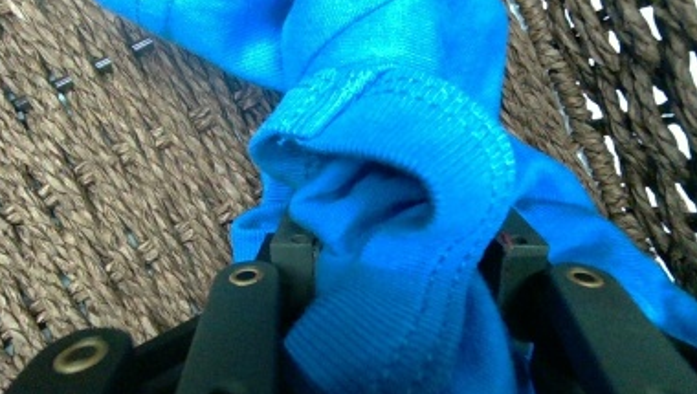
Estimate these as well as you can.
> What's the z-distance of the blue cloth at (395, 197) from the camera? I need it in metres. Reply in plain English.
Around 0.074 m.
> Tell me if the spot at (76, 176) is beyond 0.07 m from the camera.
yep
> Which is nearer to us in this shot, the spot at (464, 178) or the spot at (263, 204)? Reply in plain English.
The nearer one is the spot at (464, 178).
